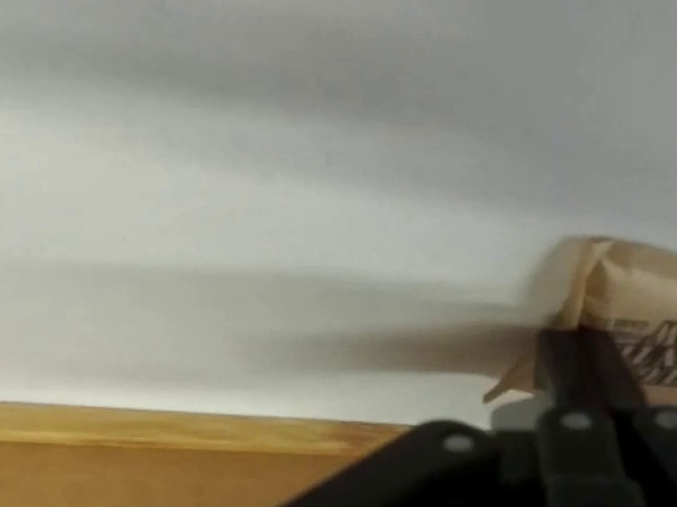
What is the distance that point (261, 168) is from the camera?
0.462 ft

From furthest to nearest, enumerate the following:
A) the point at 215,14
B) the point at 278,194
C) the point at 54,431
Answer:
the point at 54,431
the point at 278,194
the point at 215,14

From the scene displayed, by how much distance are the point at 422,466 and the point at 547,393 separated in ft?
0.130

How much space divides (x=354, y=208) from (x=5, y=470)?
98 mm

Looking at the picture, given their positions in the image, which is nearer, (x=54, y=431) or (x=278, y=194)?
(x=278, y=194)

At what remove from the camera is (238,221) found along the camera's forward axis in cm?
15.0

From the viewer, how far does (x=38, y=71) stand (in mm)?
125

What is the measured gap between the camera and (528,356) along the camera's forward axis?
0.187m

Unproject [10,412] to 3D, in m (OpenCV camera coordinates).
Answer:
(-0.071, 0.035, 0.189)

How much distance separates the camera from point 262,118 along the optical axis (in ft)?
0.436

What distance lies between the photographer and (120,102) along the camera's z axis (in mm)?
130

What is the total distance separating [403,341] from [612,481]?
0.271 ft

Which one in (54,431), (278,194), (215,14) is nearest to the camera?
(215,14)

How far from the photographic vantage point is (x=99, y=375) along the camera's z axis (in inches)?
7.31

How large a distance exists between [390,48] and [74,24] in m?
0.043

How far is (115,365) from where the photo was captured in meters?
0.183

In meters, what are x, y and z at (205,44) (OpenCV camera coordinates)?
(-0.018, -0.029, 0.122)

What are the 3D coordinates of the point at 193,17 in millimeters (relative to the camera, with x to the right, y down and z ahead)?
(-19, -32, 119)

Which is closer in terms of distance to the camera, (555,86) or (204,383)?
(555,86)

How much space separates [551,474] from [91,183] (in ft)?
0.286

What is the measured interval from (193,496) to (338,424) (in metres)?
0.038

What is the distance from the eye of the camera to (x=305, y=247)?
6.15 inches

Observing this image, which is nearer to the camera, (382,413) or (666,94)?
(666,94)
